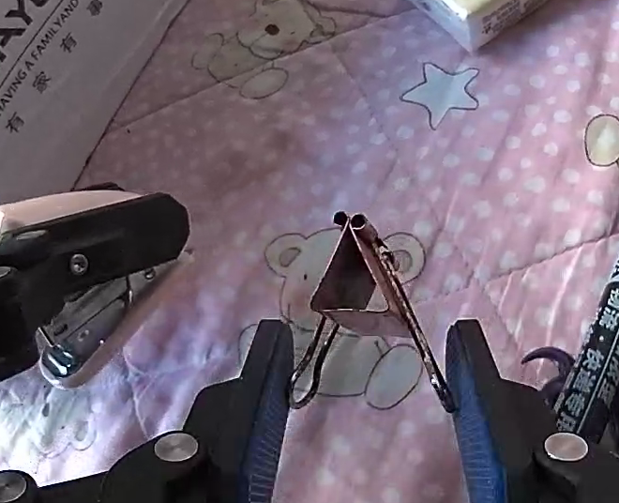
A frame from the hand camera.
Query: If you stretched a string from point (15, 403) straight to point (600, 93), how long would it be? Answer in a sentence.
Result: Going straight from point (15, 403) to point (600, 93) covers 10.0 inches.
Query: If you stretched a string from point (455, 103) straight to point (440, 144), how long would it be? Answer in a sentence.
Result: Going straight from point (455, 103) to point (440, 144) covers 0.7 inches.
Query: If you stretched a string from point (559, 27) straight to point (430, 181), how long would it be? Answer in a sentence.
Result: Going straight from point (559, 27) to point (430, 181) covers 3.1 inches.
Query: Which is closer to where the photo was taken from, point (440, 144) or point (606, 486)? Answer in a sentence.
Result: Of point (606, 486) and point (440, 144), the one nearer the lens is point (606, 486).
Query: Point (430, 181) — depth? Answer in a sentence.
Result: The camera's distance to point (430, 181) comes out to 7.3 inches.
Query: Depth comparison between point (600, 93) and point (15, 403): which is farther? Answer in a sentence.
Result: Comparing point (15, 403) and point (600, 93), the more distant object is point (15, 403).
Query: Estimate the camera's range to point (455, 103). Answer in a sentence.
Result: Point (455, 103) sits 7.6 inches from the camera.
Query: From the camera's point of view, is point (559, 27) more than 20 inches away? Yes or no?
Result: no
